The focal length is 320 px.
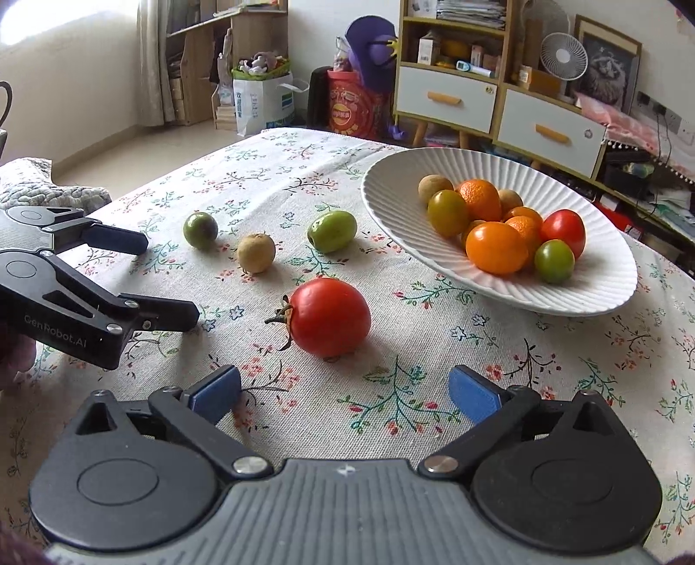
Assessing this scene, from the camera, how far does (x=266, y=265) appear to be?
0.654 feet

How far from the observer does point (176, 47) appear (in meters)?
1.437

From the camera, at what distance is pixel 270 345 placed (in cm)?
16.3

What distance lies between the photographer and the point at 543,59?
2.378 feet

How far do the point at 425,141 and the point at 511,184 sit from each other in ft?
3.324

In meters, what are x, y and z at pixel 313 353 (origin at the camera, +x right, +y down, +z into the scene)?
(-0.015, 0.027, 0.150)

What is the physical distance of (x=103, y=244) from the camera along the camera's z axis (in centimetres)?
18.9

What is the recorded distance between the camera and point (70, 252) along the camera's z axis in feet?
0.745

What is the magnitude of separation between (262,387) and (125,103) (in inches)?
95.34

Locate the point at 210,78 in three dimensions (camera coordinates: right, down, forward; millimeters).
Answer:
(-739, -1197, 1383)

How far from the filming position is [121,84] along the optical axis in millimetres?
1423

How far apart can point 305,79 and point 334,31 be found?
0.318 metres

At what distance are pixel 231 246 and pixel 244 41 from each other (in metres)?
1.658

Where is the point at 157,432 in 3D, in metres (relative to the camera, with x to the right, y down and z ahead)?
(-0.051, 0.037, 0.071)

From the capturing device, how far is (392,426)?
132mm

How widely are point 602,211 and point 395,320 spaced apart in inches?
43.72

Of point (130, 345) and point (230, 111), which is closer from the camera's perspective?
point (130, 345)

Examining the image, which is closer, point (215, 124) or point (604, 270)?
point (604, 270)

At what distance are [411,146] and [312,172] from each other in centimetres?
105.6

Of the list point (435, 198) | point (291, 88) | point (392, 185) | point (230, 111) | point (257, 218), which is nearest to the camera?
point (435, 198)

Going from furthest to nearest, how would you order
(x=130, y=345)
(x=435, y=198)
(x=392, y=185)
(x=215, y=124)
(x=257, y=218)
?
(x=215, y=124), (x=257, y=218), (x=392, y=185), (x=435, y=198), (x=130, y=345)

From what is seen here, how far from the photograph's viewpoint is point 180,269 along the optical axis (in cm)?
20.7

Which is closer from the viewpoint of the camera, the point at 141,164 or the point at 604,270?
the point at 604,270
